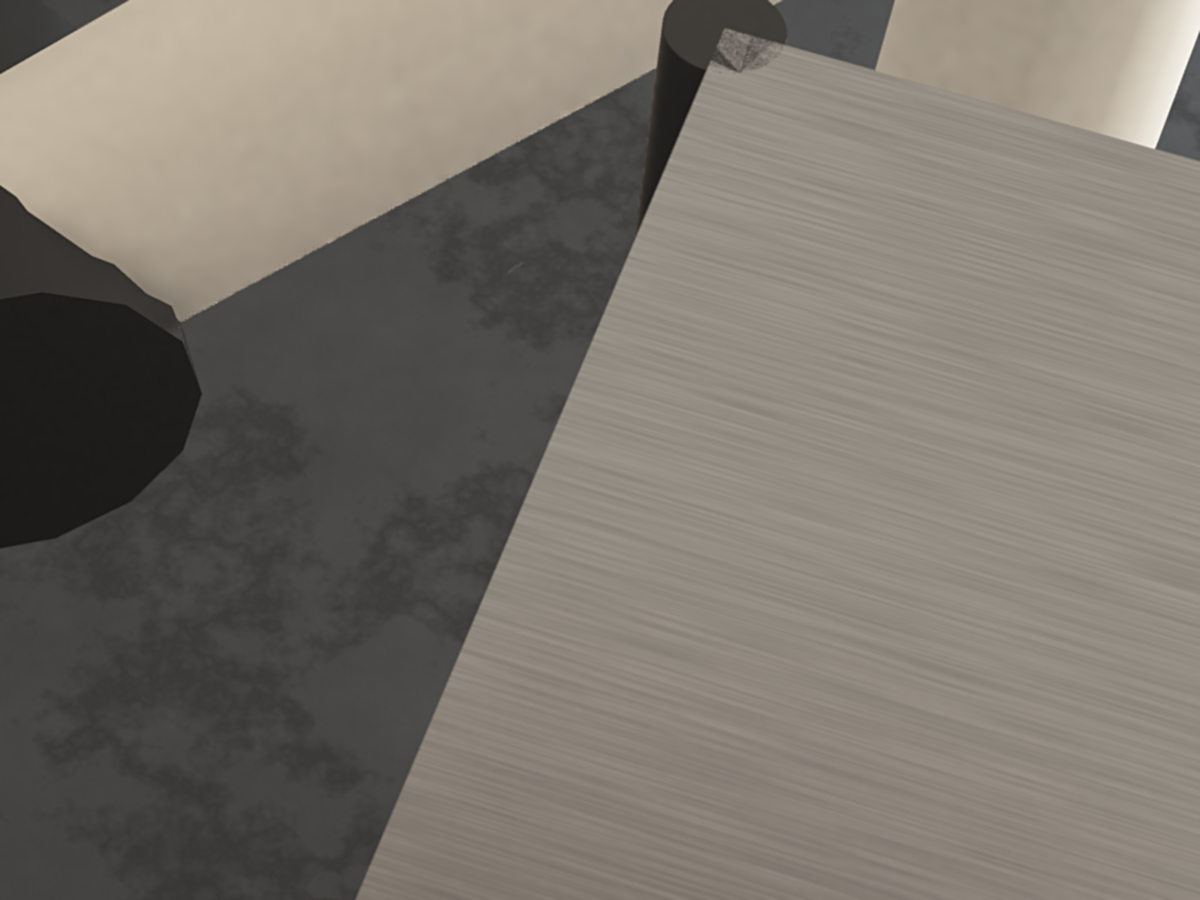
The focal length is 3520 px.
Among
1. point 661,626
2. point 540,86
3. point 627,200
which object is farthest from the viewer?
point 627,200

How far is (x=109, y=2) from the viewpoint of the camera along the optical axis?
1567 mm

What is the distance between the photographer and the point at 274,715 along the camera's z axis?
4.390 ft

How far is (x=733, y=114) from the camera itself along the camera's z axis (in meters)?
0.53

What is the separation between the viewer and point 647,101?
1.56 m

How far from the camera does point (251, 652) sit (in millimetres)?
1355

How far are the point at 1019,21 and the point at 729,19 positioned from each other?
0.28m

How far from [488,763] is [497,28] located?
13.79 inches

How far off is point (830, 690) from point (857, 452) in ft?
0.13

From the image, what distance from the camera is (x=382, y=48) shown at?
0.78 metres

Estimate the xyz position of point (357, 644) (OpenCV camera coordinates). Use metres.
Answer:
(-0.094, 0.075, 1.362)

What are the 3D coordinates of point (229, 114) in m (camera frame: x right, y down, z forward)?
(-0.083, -0.075, 0.791)

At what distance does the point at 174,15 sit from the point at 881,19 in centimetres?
83.5

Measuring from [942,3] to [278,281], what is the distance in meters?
0.69

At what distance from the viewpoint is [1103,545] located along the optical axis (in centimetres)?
47.9

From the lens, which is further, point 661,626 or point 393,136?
point 393,136

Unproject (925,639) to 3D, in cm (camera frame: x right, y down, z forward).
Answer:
(4.3, 2.5, 46.7)

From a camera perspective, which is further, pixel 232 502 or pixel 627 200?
pixel 627 200

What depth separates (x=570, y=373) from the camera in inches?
57.28

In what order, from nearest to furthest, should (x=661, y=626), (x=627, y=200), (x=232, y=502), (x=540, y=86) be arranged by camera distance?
1. (x=661, y=626)
2. (x=540, y=86)
3. (x=232, y=502)
4. (x=627, y=200)

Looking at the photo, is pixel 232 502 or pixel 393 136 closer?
pixel 393 136

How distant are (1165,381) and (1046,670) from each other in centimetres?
5.5

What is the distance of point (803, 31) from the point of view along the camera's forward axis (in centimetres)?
159.1
